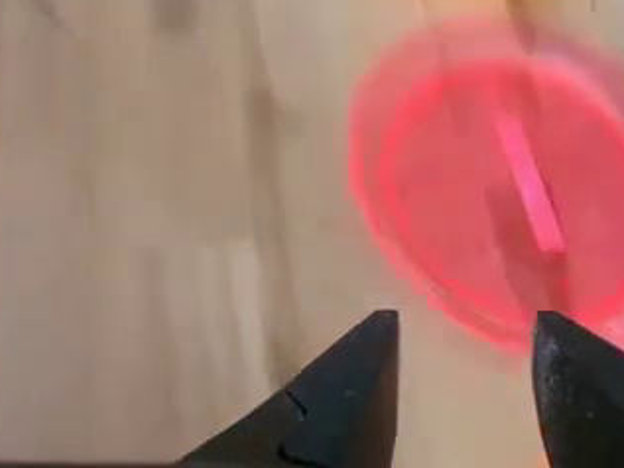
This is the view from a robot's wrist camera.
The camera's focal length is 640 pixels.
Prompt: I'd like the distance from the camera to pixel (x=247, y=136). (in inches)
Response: 10 in

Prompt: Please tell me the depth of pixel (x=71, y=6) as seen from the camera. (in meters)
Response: 0.27 m

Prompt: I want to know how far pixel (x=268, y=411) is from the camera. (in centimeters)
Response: 7 cm

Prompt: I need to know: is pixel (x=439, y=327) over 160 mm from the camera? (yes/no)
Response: yes

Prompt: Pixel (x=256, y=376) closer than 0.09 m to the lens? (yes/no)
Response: no

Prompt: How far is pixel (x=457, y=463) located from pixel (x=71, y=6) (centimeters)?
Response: 23 cm

